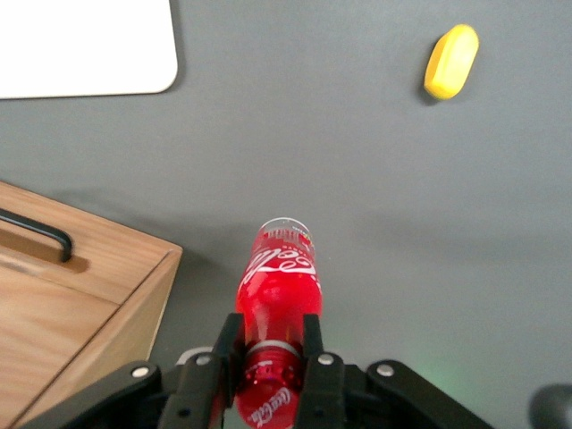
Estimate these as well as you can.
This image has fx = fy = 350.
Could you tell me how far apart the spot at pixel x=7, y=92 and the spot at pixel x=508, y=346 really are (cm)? The straight-line distance between the spot at pixel x=7, y=92 and the spot at pixel x=508, y=346 is 83.5 centimeters.
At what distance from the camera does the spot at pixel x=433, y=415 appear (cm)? From where the picture was taken, the spot at pixel x=433, y=415 is about 8.2 centimeters away.
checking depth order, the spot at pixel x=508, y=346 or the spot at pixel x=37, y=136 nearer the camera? Between the spot at pixel x=508, y=346 and the spot at pixel x=37, y=136, the lens is nearest to the spot at pixel x=37, y=136.
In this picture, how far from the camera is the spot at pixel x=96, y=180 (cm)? Along the camera's viewing axis, the spot at pixel x=96, y=180 is 48.1 centimeters out.
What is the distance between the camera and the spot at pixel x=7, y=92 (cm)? The spot at pixel x=7, y=92 has a depth from the camera of 44.1 centimeters.
